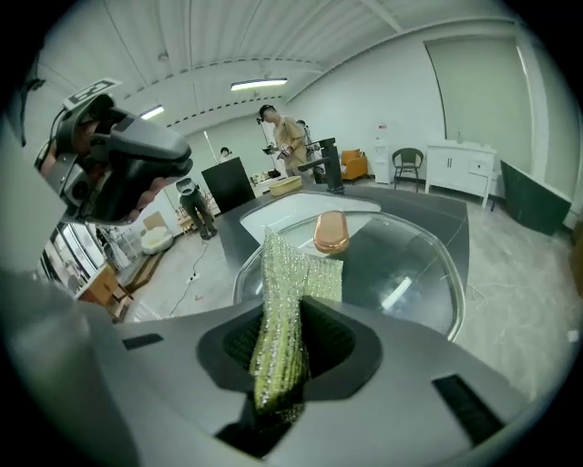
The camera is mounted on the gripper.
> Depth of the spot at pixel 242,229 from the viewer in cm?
43 centimeters.
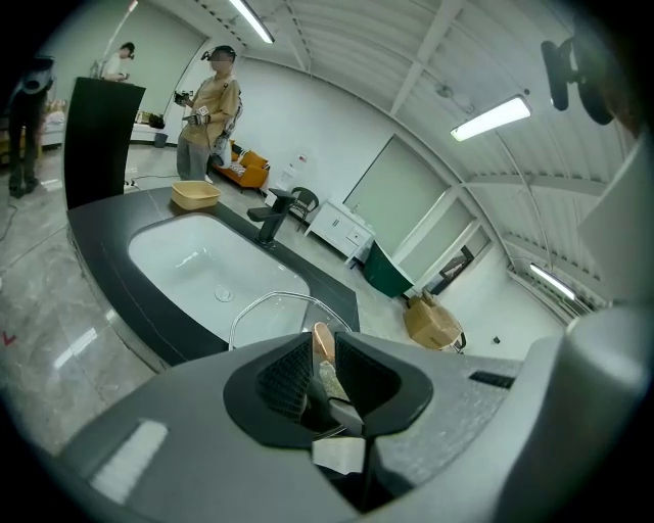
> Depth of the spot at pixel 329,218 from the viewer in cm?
268 centimeters.
